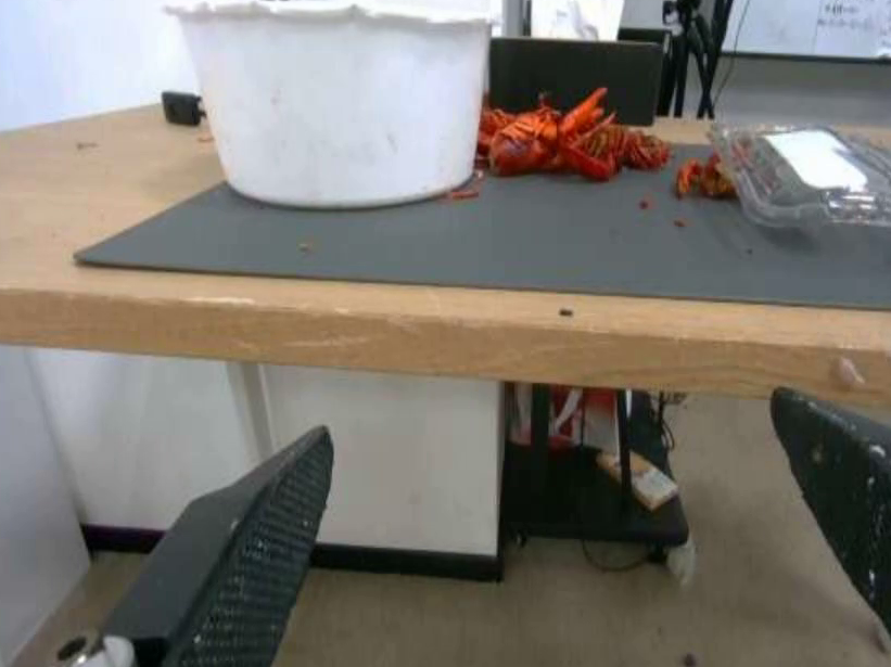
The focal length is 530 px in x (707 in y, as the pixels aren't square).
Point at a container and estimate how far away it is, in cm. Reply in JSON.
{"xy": [343, 104], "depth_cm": 31.4}
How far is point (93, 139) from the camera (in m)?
0.530
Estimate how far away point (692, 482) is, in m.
1.449
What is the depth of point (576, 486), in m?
1.291
